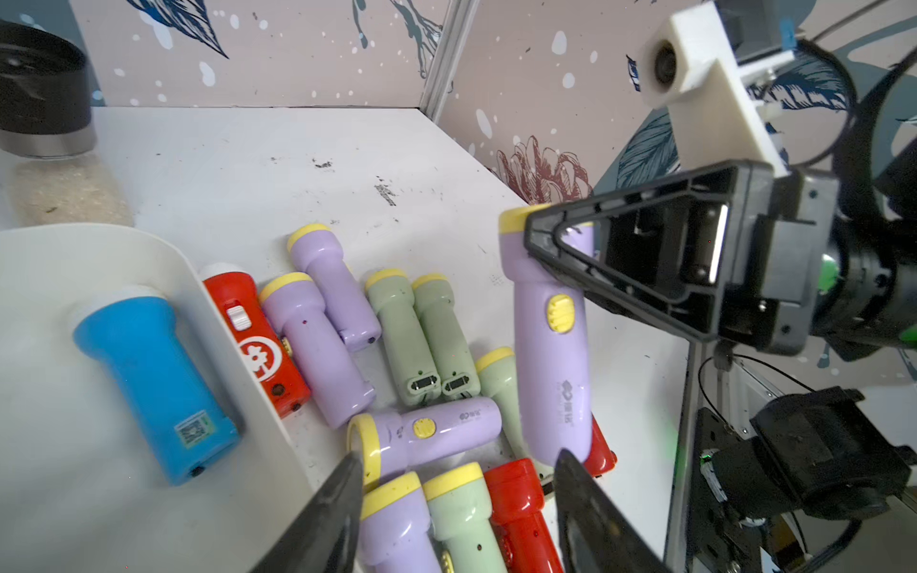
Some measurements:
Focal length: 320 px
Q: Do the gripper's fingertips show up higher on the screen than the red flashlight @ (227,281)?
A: no
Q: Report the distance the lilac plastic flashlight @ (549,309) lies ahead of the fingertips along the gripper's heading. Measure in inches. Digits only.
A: 2.5
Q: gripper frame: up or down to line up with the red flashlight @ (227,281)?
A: down
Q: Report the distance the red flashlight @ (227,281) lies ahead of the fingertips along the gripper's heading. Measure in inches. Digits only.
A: 5.9
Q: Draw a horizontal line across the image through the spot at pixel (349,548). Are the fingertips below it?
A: no
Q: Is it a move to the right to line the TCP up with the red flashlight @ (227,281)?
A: no
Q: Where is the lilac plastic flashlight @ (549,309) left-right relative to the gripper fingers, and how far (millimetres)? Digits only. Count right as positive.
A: +43
